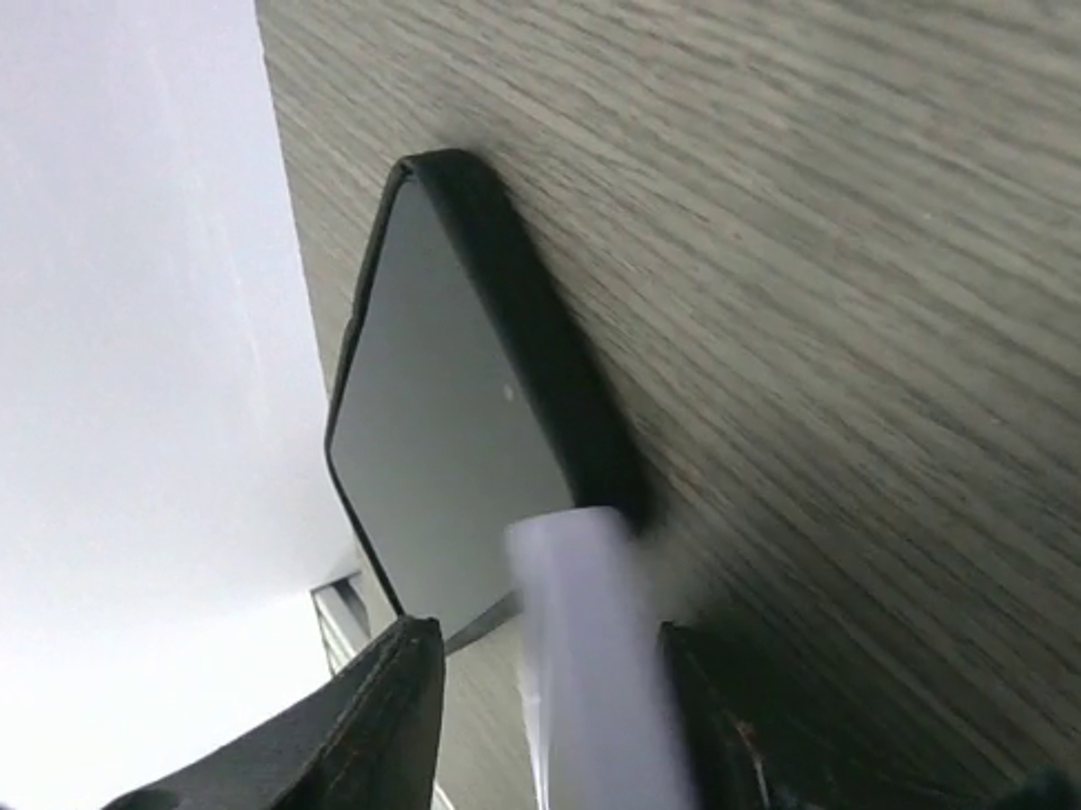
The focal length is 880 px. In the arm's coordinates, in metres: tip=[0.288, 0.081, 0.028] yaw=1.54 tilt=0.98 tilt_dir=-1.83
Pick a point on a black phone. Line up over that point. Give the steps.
Black phone: pixel (473, 416)
Spot straight below the gripper: (637, 599)
Gap right in the image: about -0.034 m
Gap up in the image: about 0.026 m
Image right, in the arm's axes = (cos(yaw), sin(yaw)) = (cos(1.54), sin(1.54)) = (0.031, 1.000)
Image up, in the arm's axes = (-sin(yaw), cos(yaw)) = (-1.000, 0.031)
Move = gap right * image right + gap up * image up = -0.034 * (0.031, 1.000) + 0.026 * (-1.000, 0.031) = (-0.027, -0.033) m
New position = tip + move = (0.288, 0.081) + (-0.027, -0.033) = (0.261, 0.048) m
Length of the move = sqrt((-0.027)^2 + (-0.033)^2) = 0.043 m
Already lined up (within 0.02 m)? 0.043 >= 0.02, so no
